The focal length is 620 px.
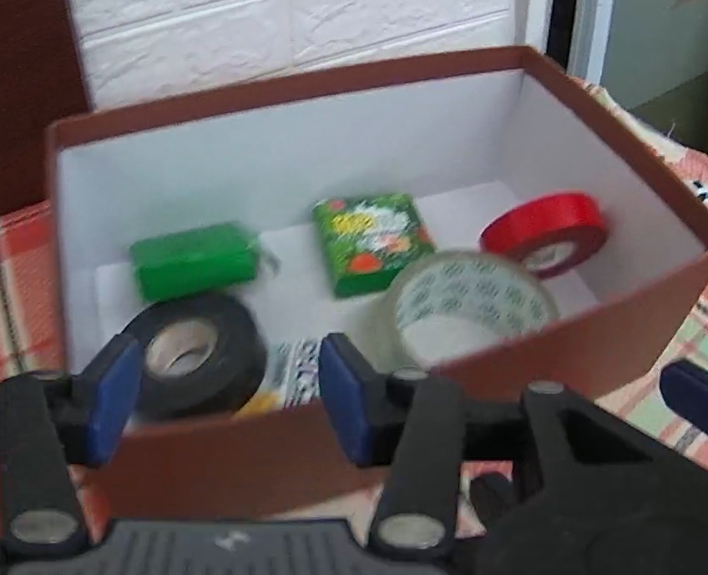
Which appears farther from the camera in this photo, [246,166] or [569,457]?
[246,166]

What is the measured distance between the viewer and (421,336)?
329 mm

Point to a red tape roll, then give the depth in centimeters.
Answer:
(544, 225), 30.9 centimeters

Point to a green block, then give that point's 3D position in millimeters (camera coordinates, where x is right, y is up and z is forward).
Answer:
(194, 259), at (-80, 13, 305)

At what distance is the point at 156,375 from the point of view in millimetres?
276

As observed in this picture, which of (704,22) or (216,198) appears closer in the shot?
(216,198)

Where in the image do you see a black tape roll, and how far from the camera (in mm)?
(198, 359), 286 mm

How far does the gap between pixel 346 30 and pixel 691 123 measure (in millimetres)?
914

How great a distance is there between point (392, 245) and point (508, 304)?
0.242ft

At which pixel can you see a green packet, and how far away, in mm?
(370, 241), 353 mm

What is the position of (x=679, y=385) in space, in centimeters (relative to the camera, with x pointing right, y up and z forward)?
(10.9, -3.5, 18.5)

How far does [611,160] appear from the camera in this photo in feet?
1.033

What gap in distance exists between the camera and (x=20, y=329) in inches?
12.54

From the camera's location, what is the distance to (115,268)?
1.139 feet

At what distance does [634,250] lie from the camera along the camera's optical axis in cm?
31.1

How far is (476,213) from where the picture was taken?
0.403 m

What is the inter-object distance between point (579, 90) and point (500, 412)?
0.909 feet

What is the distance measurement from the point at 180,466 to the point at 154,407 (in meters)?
0.078

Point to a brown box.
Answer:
(535, 363)

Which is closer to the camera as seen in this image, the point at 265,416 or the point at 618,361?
the point at 265,416

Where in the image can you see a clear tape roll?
[474, 309]

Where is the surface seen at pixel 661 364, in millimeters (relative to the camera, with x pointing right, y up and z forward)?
(178, -48, 325)

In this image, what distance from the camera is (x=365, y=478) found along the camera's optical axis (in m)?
0.259
